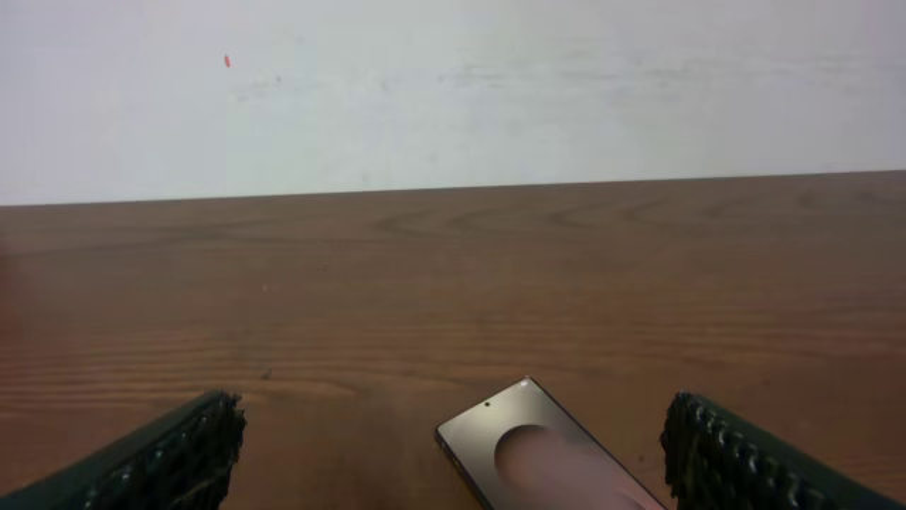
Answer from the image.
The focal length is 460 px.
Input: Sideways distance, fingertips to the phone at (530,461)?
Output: right 1.7 inches
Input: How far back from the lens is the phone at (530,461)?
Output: ~10.2 inches
